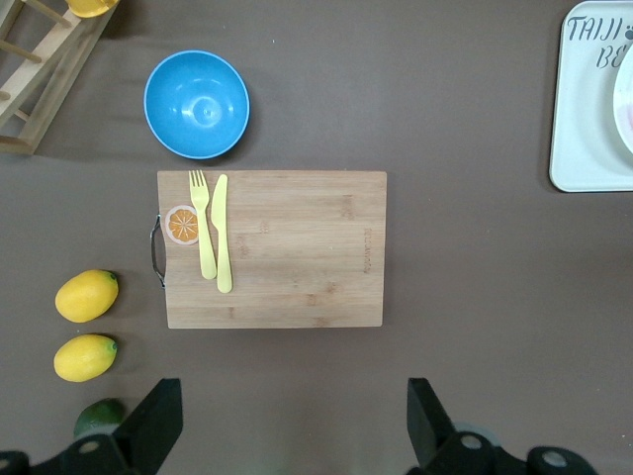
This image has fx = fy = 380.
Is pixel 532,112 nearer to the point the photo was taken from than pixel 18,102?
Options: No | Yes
No
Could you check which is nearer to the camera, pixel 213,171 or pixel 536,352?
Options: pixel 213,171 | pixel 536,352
pixel 213,171
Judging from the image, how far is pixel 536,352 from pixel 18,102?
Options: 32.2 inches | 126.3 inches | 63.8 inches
32.2 inches
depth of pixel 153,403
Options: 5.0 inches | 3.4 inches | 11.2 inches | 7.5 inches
5.0 inches
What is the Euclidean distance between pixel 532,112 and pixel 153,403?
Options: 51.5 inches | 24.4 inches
24.4 inches
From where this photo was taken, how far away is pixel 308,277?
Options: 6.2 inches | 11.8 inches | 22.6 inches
22.6 inches
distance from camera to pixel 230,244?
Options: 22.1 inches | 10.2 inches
22.1 inches
